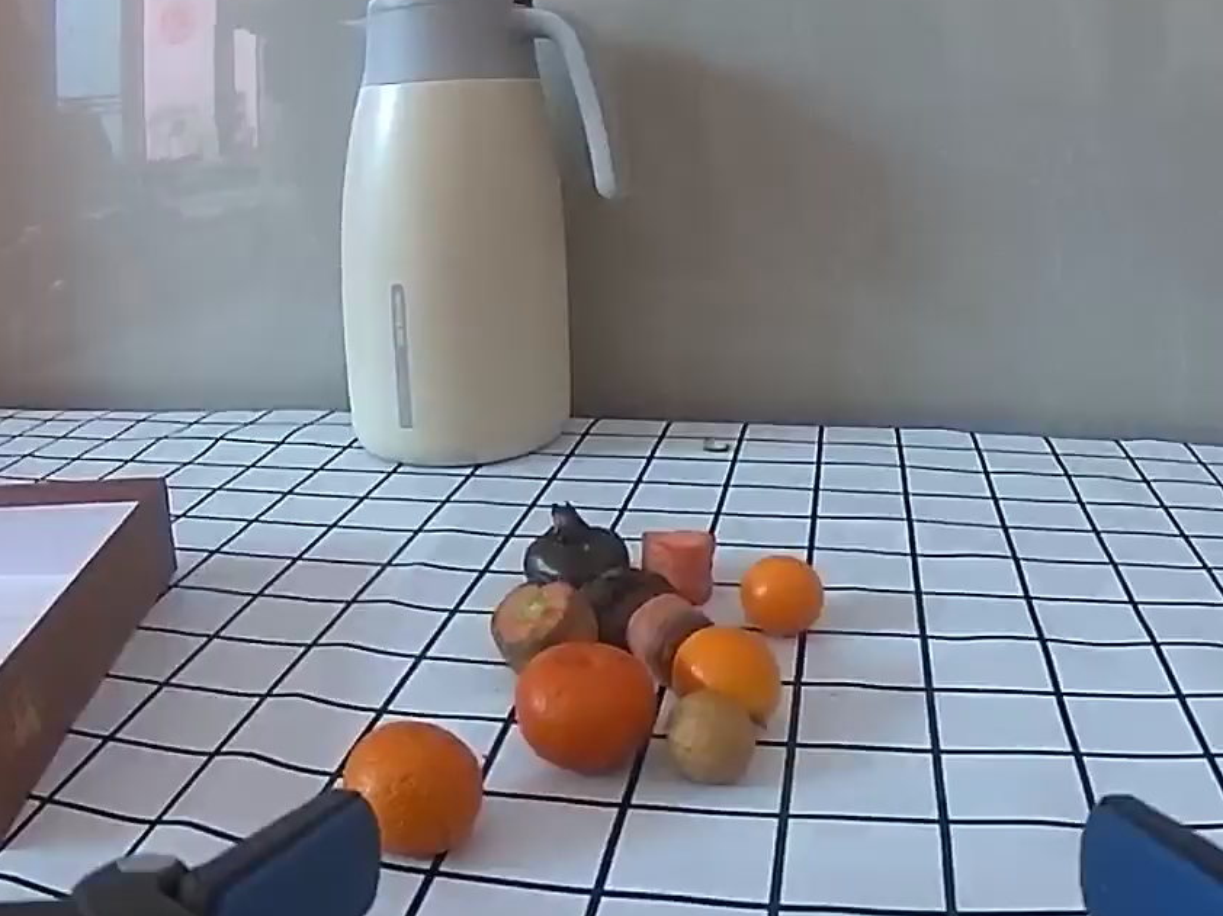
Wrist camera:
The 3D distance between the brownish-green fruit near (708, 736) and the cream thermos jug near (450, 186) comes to 369 mm.
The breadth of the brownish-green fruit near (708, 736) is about 27 mm.
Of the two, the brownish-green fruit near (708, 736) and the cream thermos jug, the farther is the cream thermos jug.
